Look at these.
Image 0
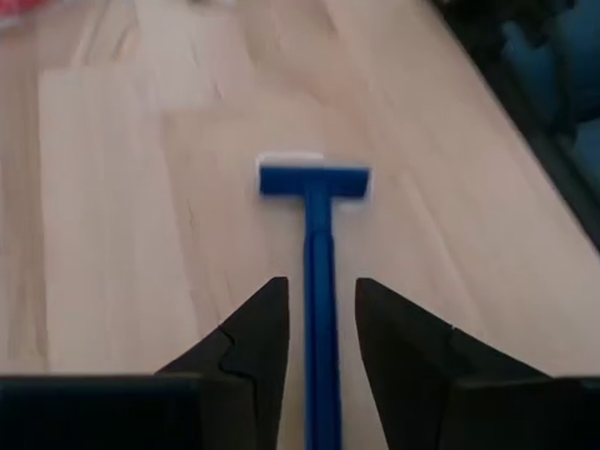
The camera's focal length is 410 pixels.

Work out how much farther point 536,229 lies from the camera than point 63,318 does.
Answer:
approximately 0.033 m
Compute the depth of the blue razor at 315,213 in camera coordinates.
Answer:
approximately 0.138 m
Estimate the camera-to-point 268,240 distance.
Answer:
approximately 0.143 m
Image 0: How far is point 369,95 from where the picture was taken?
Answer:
approximately 0.180 m
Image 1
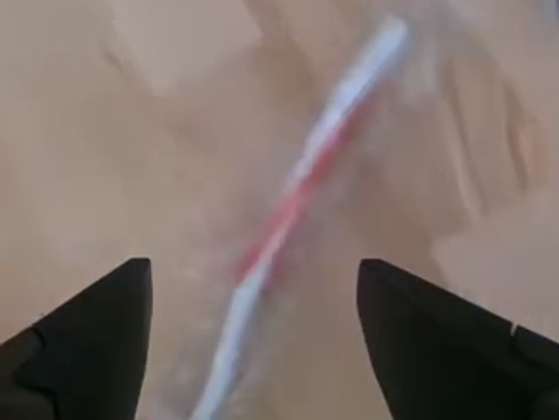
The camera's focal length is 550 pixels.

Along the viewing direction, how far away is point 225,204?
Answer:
approximately 0.157 m
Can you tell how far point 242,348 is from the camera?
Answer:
approximately 0.149 m
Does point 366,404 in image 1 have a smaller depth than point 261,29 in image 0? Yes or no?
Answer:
yes
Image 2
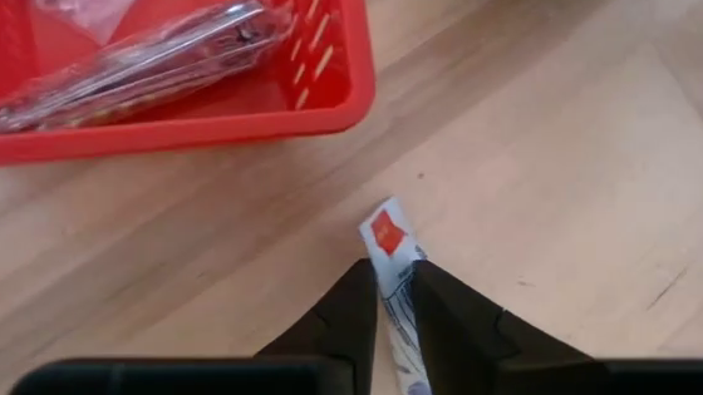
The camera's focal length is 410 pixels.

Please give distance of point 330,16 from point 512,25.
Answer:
approximately 0.087 m
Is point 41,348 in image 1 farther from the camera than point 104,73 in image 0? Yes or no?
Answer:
no
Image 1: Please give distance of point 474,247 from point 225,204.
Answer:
approximately 0.069 m
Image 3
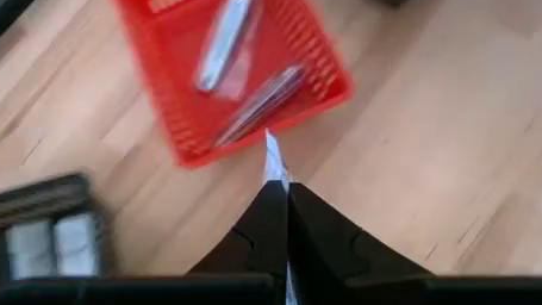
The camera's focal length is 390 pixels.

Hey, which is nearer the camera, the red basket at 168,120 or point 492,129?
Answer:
the red basket at 168,120
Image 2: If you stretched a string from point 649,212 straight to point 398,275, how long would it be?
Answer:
approximately 0.097 m
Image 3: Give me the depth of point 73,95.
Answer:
approximately 0.287 m
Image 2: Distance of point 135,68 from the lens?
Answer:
approximately 0.103 m
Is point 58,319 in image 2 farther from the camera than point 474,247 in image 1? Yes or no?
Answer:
no
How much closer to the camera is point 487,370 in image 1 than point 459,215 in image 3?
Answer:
0.194 m
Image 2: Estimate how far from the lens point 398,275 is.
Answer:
approximately 0.114 m
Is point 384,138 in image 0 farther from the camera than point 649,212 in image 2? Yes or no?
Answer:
yes
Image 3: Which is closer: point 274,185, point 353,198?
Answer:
point 274,185
